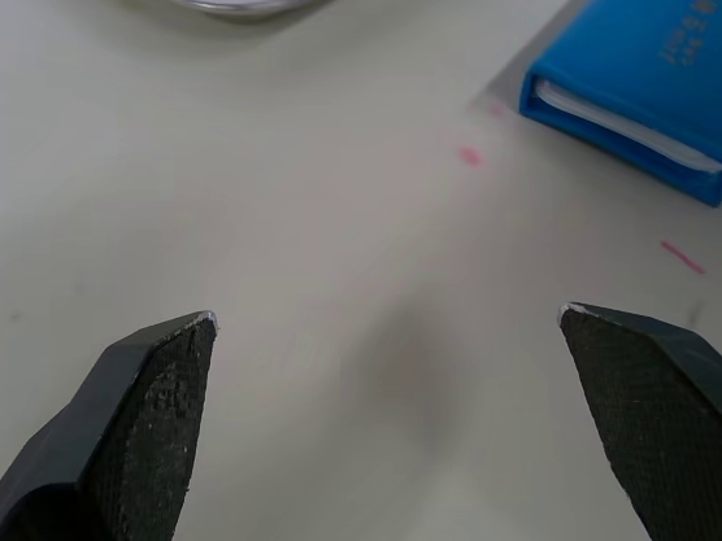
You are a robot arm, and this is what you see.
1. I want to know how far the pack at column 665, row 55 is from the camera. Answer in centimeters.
20.7 cm.
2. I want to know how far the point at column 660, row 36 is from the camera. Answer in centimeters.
21.2 cm.
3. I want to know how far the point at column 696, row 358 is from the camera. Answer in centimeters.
7.2 cm.
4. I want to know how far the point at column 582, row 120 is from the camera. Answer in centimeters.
20.9 cm.
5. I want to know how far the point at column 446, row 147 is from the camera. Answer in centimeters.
20.3 cm.
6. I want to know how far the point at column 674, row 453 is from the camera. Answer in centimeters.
7.1 cm.
